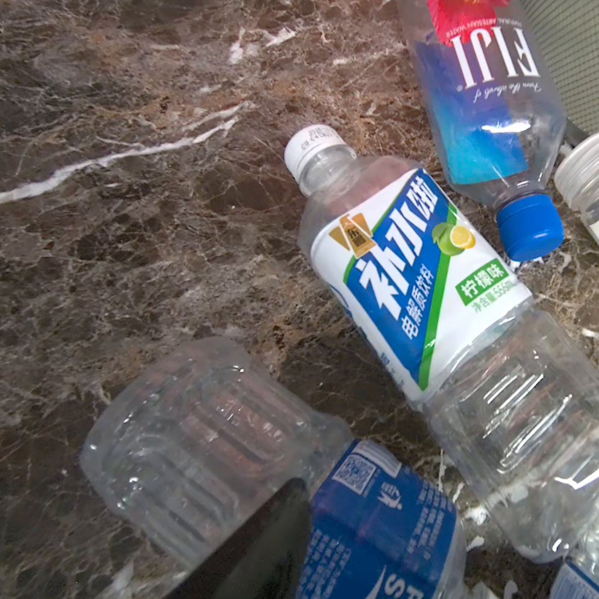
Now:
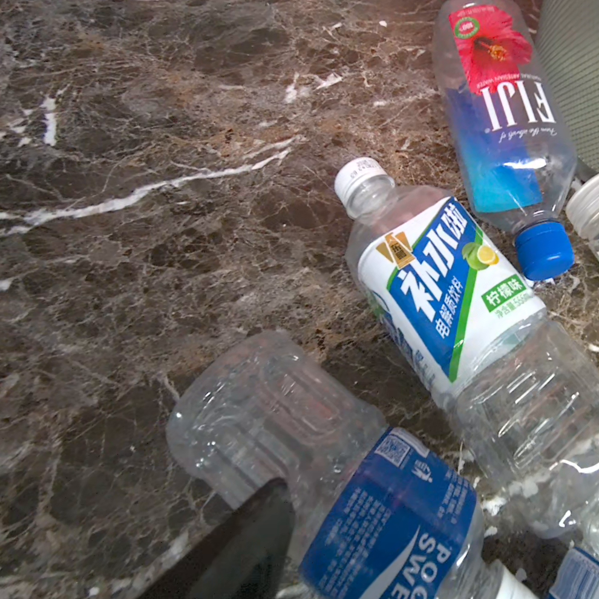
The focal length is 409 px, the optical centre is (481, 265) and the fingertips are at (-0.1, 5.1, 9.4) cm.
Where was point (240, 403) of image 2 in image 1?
[164, 431]
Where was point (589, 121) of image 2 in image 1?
[580, 76]
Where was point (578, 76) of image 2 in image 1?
[565, 22]
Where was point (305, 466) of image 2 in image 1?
[246, 503]
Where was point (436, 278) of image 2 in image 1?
[401, 267]
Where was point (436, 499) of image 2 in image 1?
[406, 530]
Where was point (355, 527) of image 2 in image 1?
[307, 574]
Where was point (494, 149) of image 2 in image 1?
[468, 110]
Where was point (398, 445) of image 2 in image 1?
[361, 466]
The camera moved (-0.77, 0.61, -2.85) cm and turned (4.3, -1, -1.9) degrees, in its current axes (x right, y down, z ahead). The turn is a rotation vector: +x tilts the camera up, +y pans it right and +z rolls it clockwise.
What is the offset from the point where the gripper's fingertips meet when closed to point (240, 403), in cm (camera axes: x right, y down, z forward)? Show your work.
Match in image 1: (164, 431)
Lens distortion: small
Without the rotation = (164, 431) rotated by (-4.3, 1, 1.9) degrees = (159, 454)
Shift in x = 159 - 240 = -81 px
Pixels from centre = 159 - 481 = -322 px
Depth = (focal length × move right - pixels from centre × move ahead) / shift = (409 × (-0.77) - (-322) × (-2.85)) / (-81) = (-314.93 - 917.7) / (-81) = -1232.63 / (-81) = 15.2 cm
Right of the camera ≈ -8.9 cm
Down from the camera ≈ 4.8 cm
From the fingertips = (right, down, depth) - fingertips = (-8.9, 4.8, 15.2) - (-0.1, 5.1, 9.4) = (-8.8, -0.3, 5.8) cm
Would the fingertips close on that exact spot? no
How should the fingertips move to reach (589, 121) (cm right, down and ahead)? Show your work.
Match in image 1: (580, 76)
Lens distortion: small
Without the rotation = (580, 76) rotated by (-4.3, 1, 1.9) degrees = (590, 115)
Shift in y = 115 - 121 = -6 px, too small to triangulate
Depth ≈ 27.0 cm
Right of the camera ≈ 7.2 cm
Down from the camera ≈ -8.9 cm
From the fingertips = (right, down, depth) - fingertips = (7.2, -8.9, 27.0) - (-0.1, 5.1, 9.4) = (7.3, -14.0, 17.6) cm
Would the fingertips close on that exact spot? no
